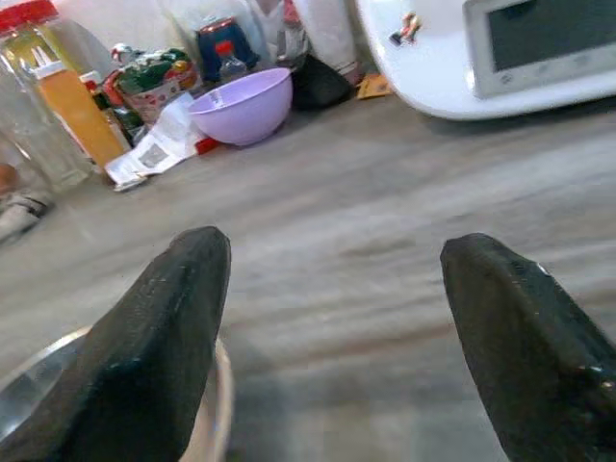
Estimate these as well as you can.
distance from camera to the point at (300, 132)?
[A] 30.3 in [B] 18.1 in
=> B
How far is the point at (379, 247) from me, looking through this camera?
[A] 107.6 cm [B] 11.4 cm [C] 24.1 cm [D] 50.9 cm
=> C
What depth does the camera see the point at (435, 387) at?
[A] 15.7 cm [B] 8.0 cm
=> A
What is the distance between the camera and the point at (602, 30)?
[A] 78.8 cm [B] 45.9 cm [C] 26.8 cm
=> C
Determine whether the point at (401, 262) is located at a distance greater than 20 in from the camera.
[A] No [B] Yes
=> A
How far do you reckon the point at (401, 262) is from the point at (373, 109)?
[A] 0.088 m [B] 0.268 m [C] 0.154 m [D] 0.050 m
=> B
